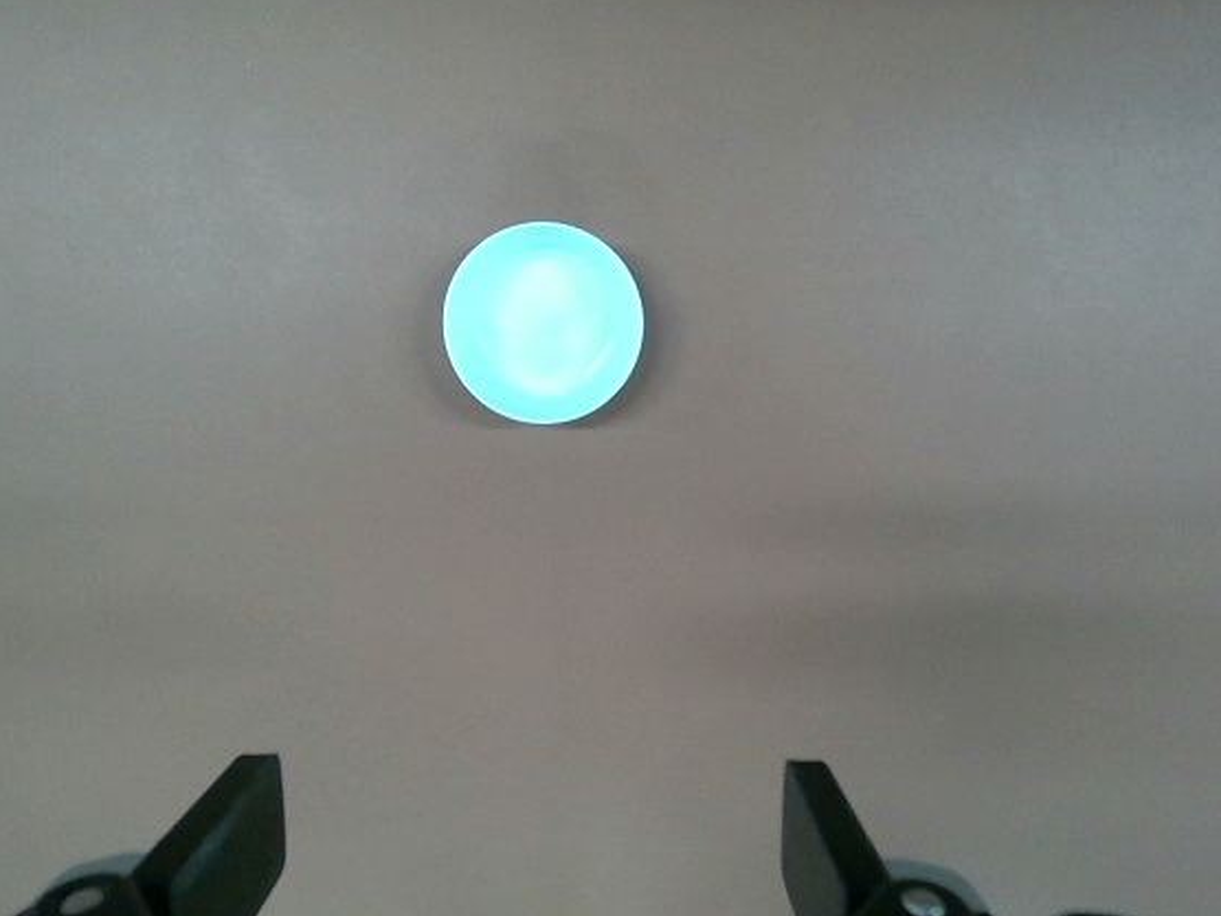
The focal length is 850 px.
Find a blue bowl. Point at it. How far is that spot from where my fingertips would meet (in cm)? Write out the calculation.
Where the fingertips would meet: at (542, 778), depth: about 16.4 cm
Blue bowl: at (543, 326), depth: about 54.5 cm
Forward = object depth - fingertip depth = 54.5 - 16.4 = 38.1 cm
Right of the fingertips: about -2.4 cm
Down from the fingertips: about -15.1 cm
Total distance = sqrt(forward^2 + right^2 + down^2) = sqrt(38.1^2 + (-2.4)^2 + (-15.1)^2) = 41.1 cm
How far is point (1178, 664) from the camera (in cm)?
58.7
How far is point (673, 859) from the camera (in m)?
0.61
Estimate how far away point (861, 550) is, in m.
0.57
